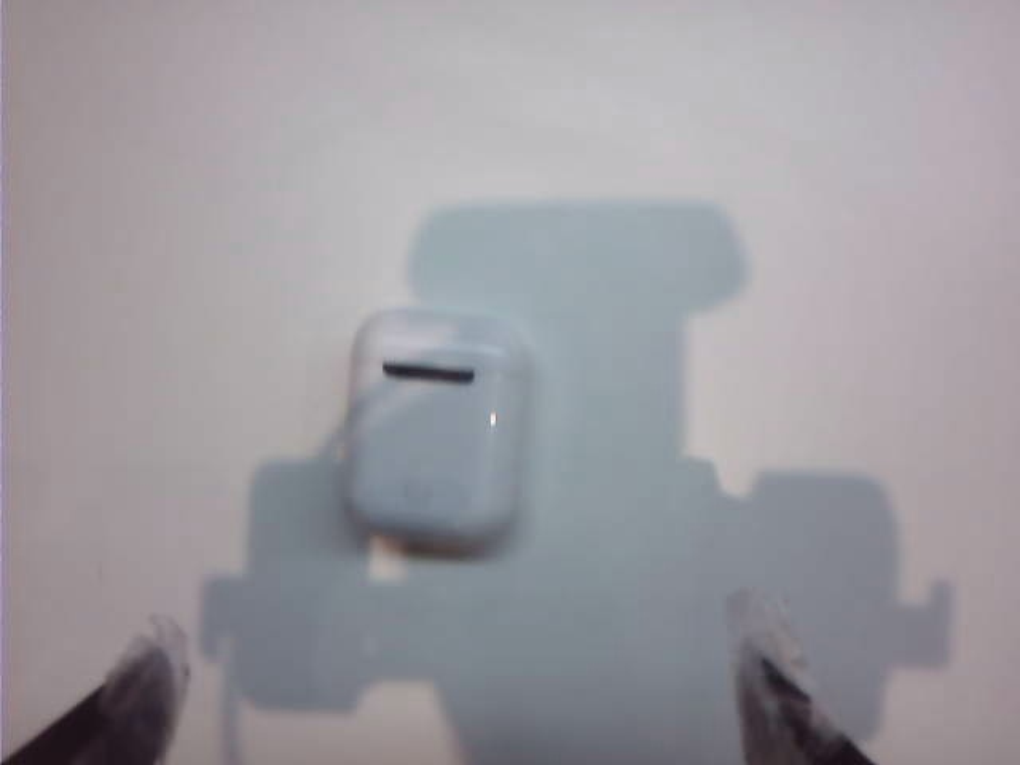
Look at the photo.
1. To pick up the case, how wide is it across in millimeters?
46
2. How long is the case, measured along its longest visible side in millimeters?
65
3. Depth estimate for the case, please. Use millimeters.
172
